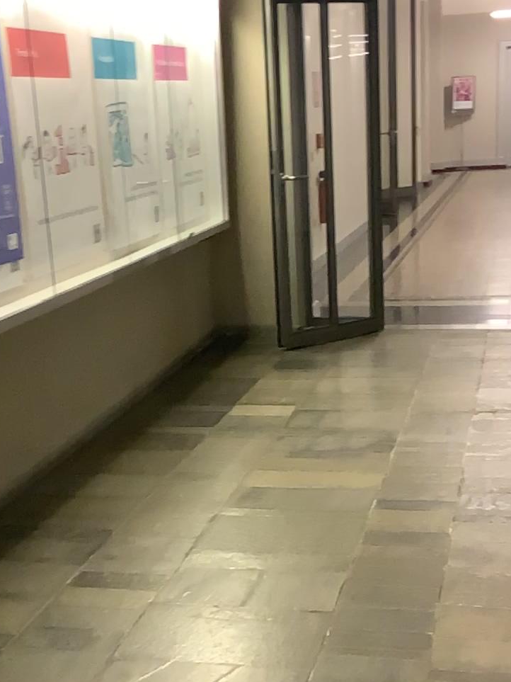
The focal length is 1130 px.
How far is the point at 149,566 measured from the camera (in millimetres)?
3779

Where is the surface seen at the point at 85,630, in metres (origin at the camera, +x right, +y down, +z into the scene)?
(-0.51, 0.87, 3.34)

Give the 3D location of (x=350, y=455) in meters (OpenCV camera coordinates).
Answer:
(0.41, 0.49, 4.85)

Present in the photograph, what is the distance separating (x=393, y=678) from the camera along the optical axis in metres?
2.95

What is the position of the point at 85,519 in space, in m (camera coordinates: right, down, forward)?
(-0.65, 0.68, 4.28)

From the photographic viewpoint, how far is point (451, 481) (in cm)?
447

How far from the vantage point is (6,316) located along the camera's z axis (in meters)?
4.17

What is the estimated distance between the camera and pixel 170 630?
3297 mm

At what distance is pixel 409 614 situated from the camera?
3323mm

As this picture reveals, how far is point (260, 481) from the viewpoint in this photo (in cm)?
456

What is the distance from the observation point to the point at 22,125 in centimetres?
456

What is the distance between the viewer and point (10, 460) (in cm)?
454
